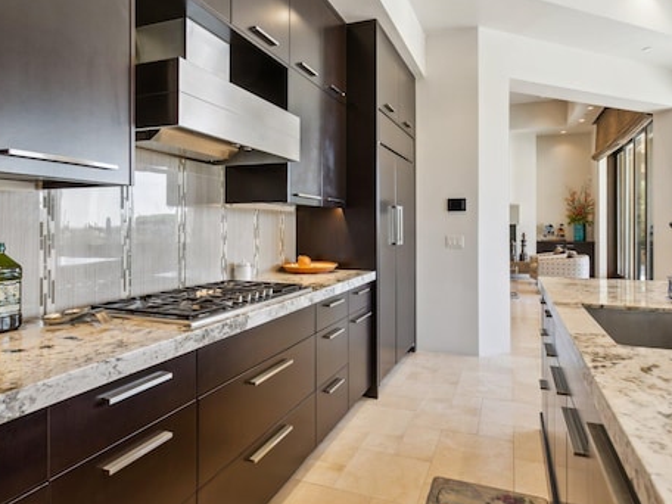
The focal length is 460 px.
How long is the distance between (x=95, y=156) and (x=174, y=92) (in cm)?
37

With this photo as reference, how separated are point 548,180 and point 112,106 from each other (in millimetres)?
10047

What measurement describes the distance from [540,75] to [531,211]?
5623 mm

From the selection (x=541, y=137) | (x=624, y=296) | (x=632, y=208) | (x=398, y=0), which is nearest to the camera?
(x=624, y=296)

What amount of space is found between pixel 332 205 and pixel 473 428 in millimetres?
1591

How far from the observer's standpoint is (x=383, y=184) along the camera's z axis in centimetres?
337

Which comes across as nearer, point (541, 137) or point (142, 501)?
point (142, 501)

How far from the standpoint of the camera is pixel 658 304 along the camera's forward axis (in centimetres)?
170

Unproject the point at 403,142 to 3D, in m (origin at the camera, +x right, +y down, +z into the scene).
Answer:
(0.57, -0.93, 3.86)

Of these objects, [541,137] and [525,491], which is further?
[541,137]

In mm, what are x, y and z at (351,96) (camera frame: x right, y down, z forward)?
(110, -1103, 3220)

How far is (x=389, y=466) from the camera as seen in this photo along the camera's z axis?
230cm

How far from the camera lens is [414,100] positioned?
426 cm

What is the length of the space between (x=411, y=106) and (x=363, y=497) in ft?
10.6

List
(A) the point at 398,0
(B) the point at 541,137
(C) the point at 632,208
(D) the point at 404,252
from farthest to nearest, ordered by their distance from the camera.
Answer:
(B) the point at 541,137 > (C) the point at 632,208 > (D) the point at 404,252 > (A) the point at 398,0

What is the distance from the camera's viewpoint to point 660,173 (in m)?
5.26

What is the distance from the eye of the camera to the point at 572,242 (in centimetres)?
929

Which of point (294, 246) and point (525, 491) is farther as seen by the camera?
point (294, 246)

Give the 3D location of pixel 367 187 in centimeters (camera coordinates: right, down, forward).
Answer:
(22, -45, 321)

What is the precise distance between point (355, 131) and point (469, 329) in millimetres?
2079

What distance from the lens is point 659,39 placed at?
4195 mm

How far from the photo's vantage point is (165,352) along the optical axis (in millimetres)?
1265

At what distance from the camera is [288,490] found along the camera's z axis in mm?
2090
